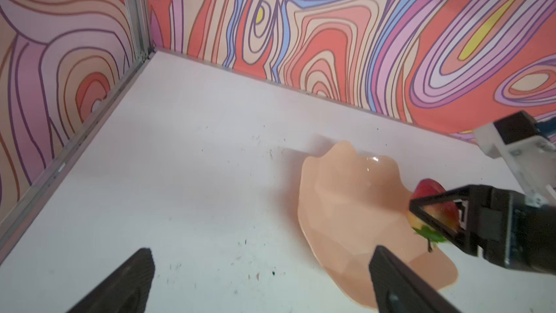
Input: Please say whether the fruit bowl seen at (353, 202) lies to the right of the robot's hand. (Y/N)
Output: Y
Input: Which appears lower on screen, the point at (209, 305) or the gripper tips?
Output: The point at (209, 305).
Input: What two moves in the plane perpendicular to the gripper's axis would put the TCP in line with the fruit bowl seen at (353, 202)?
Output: Right 18.4 cm, then down 20.0 cm.
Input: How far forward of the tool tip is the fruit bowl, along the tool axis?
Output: Roughly 25.6 cm.
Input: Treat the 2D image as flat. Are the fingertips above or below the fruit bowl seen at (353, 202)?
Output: Below.
